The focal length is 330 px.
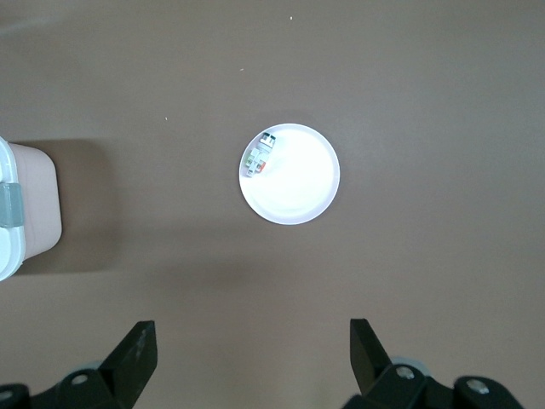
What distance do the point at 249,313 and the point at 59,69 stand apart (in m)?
0.59

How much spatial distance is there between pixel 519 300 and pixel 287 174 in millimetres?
513

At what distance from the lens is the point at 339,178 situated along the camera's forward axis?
61.0 cm

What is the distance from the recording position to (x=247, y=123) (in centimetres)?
61.4

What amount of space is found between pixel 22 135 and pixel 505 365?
1039 millimetres

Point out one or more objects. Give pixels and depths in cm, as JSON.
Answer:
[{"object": "pink plate", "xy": [298, 182], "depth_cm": 61.9}]

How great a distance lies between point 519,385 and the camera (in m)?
0.65

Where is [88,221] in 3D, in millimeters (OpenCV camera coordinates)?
(-360, 31, 636)

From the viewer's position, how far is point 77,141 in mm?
623

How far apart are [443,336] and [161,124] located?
0.68 meters

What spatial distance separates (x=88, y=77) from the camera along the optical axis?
0.61m

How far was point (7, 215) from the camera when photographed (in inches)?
18.67

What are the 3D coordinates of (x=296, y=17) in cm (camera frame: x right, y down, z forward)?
(4.1, -34.3, 59.5)

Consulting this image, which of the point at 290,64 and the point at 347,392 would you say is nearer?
the point at 290,64

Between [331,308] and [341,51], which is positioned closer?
[341,51]

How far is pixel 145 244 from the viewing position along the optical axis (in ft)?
2.09

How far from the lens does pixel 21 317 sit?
0.66 metres
